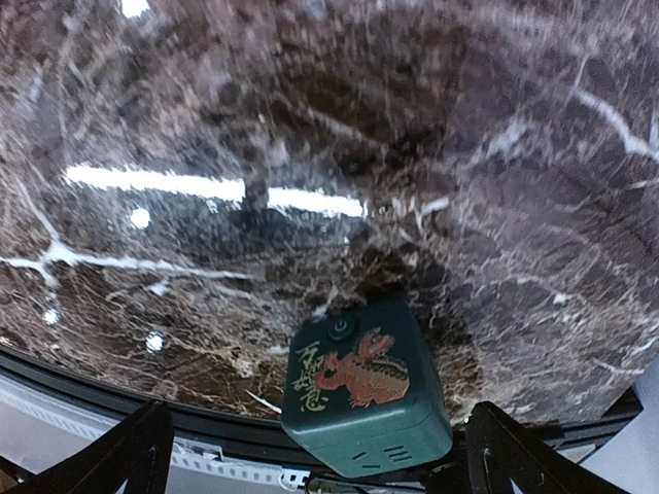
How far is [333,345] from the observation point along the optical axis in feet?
0.46

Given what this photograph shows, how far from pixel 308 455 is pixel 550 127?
0.868 ft

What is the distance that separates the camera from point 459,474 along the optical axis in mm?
208

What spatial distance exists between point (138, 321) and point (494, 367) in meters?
0.20

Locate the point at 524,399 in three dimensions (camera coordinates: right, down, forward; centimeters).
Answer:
(14.3, 10.6, 20.3)

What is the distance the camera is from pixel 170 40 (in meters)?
0.10

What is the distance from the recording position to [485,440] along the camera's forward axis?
0.265 feet

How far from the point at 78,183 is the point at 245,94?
85mm

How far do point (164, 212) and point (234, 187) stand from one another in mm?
33

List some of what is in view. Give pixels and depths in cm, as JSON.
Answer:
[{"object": "dark green cube plug", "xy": [368, 387], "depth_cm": 11.6}, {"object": "black rail", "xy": [206, 428], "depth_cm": 22.7}]

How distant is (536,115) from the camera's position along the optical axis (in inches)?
4.19

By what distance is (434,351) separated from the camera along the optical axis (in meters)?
0.17

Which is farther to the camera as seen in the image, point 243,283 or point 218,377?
point 218,377

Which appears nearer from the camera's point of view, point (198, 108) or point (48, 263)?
point (198, 108)

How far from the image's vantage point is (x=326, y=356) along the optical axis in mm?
138

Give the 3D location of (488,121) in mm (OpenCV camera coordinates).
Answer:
(60, -45, 110)

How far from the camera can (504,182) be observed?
0.12 metres

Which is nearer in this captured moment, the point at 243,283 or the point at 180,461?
the point at 243,283
